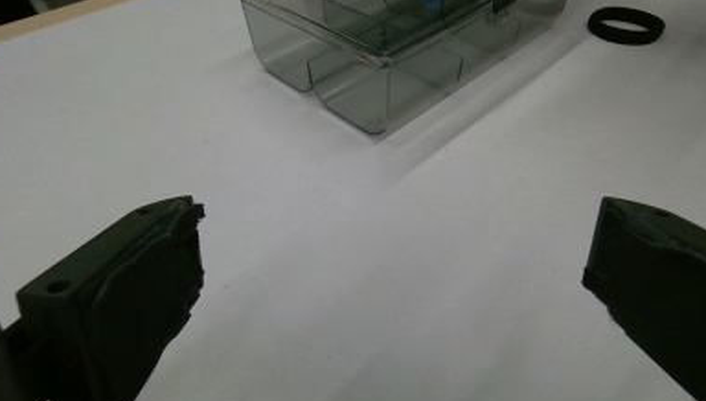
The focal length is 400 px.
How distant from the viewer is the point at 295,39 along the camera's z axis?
21.7 centimetres

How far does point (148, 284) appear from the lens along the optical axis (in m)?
0.071

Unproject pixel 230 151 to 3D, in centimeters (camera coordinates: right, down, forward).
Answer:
(-6.6, -2.6, 21.7)

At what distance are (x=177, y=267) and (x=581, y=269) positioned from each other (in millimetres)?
149

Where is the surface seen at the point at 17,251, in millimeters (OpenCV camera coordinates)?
(-149, 23, 180)

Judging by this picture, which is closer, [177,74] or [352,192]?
[352,192]

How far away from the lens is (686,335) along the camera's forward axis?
0.217 ft

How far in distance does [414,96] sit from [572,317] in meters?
0.136

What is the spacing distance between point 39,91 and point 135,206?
0.487 ft

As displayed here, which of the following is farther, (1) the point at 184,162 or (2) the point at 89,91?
(2) the point at 89,91

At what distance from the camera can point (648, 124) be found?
21.3 cm

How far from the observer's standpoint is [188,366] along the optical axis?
0.141 metres

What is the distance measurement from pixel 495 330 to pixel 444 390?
1.17 inches

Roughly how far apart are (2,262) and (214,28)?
218 mm

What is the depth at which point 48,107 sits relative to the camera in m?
0.255

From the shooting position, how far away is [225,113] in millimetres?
240

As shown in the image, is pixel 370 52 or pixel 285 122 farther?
pixel 285 122

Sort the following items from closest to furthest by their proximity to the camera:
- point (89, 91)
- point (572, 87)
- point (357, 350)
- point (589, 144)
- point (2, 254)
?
point (357, 350) < point (2, 254) < point (589, 144) < point (572, 87) < point (89, 91)

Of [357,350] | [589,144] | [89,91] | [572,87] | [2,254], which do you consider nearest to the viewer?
[357,350]

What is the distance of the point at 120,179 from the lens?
20.8cm

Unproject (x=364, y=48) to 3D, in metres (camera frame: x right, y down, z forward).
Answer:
(0.006, -0.070, 0.185)

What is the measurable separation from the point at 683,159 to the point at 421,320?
0.161 metres

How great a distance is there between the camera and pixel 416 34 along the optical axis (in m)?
0.199
